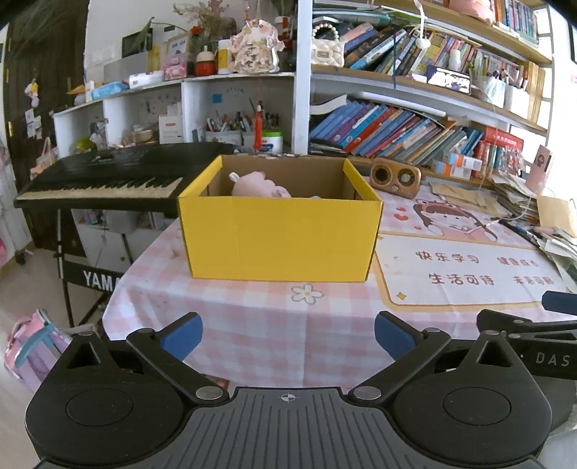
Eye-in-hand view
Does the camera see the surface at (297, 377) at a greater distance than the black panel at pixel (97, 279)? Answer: Nope.
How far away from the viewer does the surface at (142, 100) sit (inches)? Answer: ~38.3 in.
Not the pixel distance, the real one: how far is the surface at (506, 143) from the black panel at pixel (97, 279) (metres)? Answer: ~1.707 m.
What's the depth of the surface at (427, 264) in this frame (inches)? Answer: ~15.4 in.
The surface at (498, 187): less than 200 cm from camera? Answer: Yep.
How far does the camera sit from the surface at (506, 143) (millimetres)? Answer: ~706 mm.
